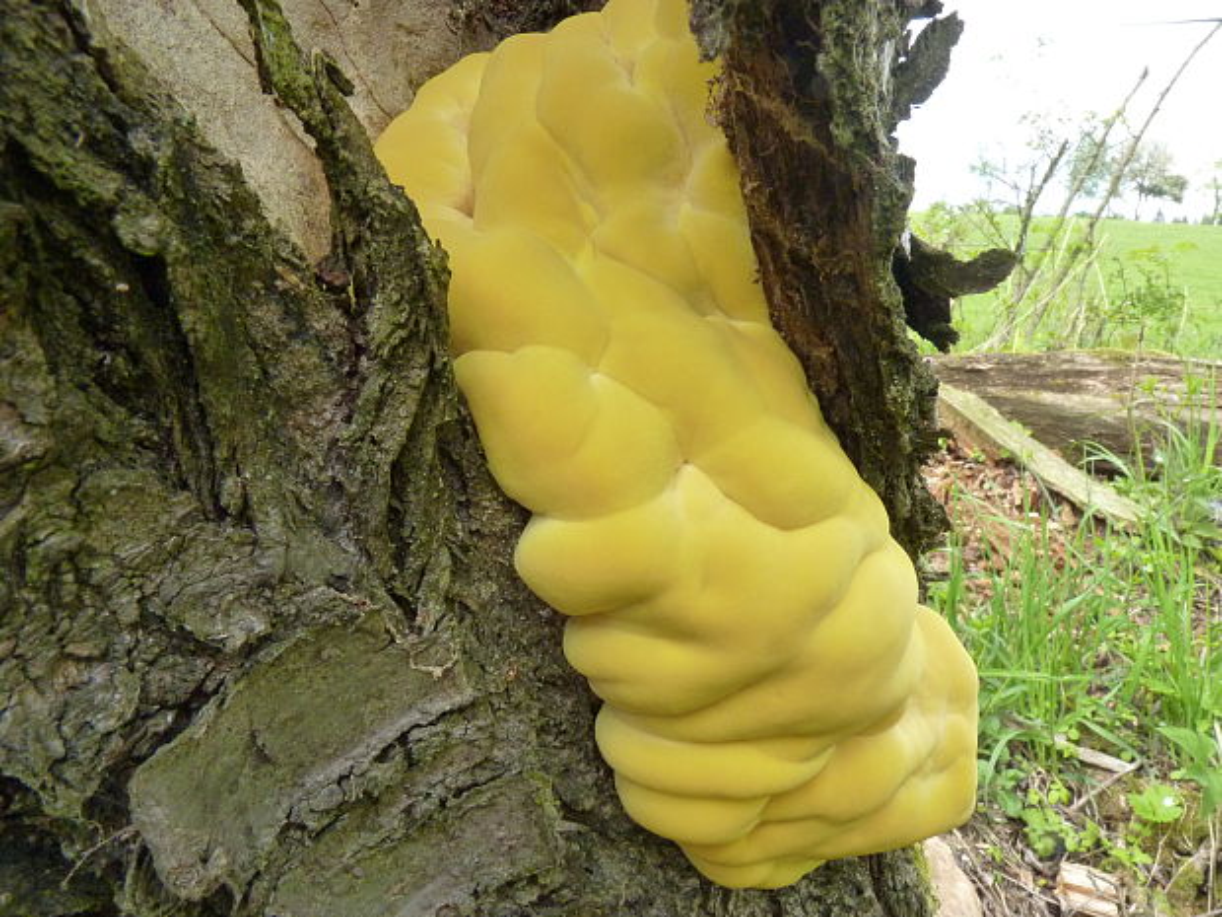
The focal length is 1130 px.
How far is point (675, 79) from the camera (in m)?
1.186
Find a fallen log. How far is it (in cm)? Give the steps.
Position in the image: (1092, 397)
Endpoints: (937, 375), (1221, 409)
Size in the image = √((1221 - 937)² + (409 - 375)²) = 286 px
Actual size ≈ 75.0 cm
Depth = focal length × actual size / size in the image = 1130 × 75.0 / 286 = 296.3 cm
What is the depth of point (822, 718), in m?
1.178
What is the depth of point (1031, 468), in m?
2.707
